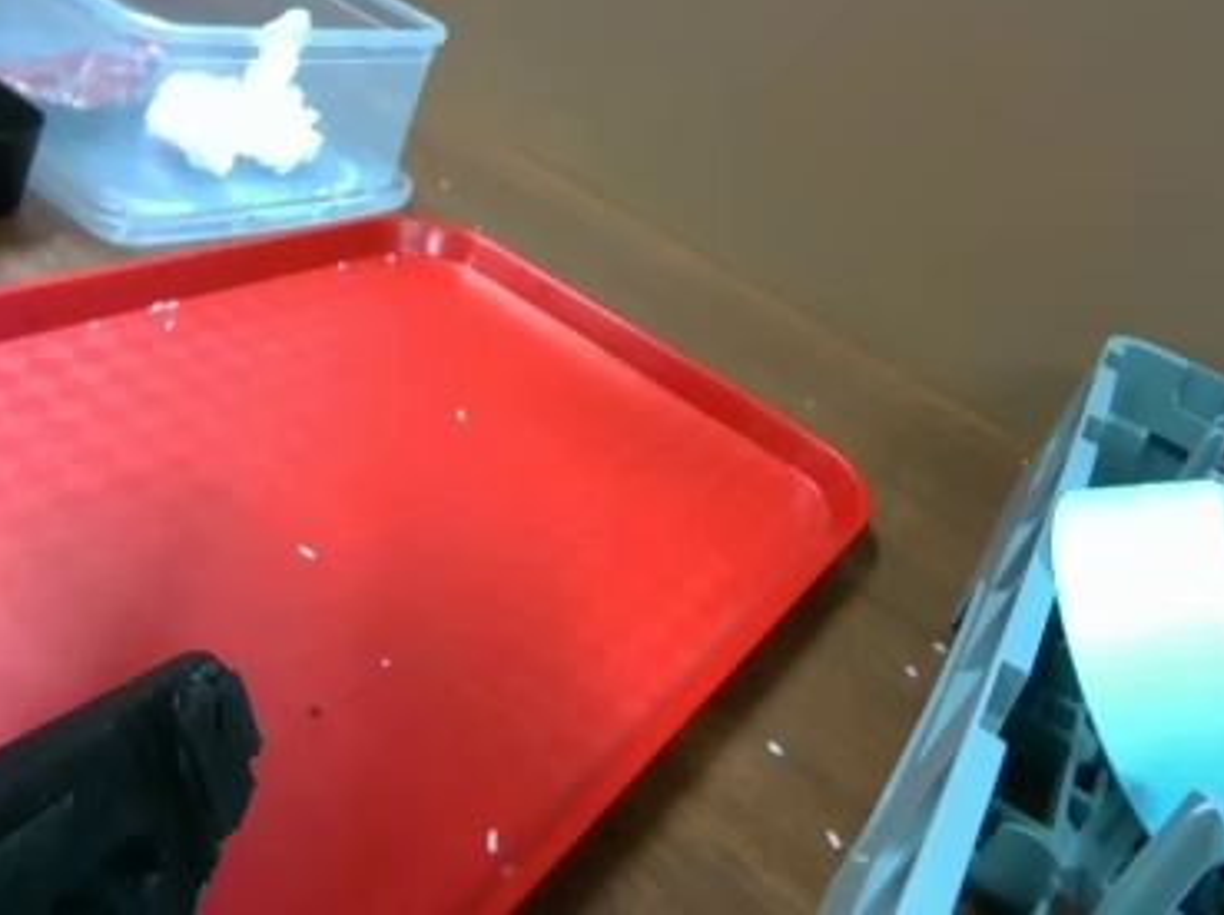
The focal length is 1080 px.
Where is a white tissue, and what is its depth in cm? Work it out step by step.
Location: (220, 117)
Endpoints: (151, 104), (300, 91)
Size in pixels = sqrt((300 - 151)**2 + (104 - 91)**2) = 150 px
True size ~ 7.0 cm
Distance from the camera = focal length * true size / size in pixels = 1080 * 7.0 / 150 = 50.4 cm
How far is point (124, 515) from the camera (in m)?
0.340
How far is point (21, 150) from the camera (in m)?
0.457
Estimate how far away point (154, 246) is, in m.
0.490
